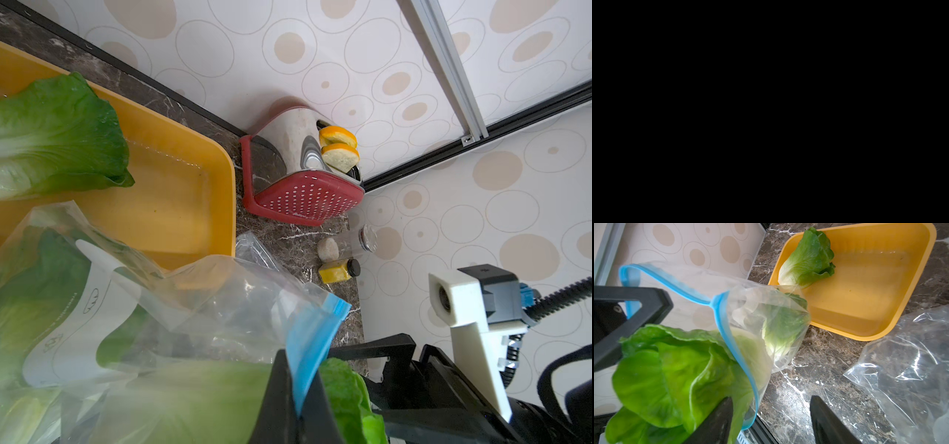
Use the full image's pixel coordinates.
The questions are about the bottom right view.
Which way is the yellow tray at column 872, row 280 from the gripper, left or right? right
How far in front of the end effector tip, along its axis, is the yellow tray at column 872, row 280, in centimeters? 28
